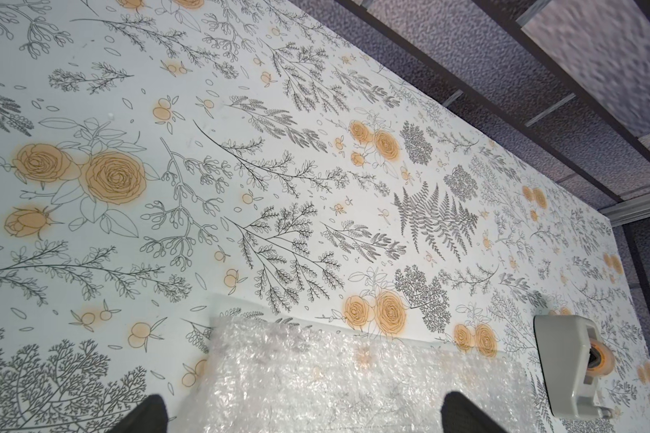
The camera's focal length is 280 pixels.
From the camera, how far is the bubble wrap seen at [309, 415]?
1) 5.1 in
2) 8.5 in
2) 8.5 in

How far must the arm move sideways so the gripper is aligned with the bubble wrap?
Right by 0.3 in

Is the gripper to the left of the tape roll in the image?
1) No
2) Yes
2) Yes

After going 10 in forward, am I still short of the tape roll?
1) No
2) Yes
1) No

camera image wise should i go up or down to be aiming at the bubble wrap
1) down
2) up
1) down

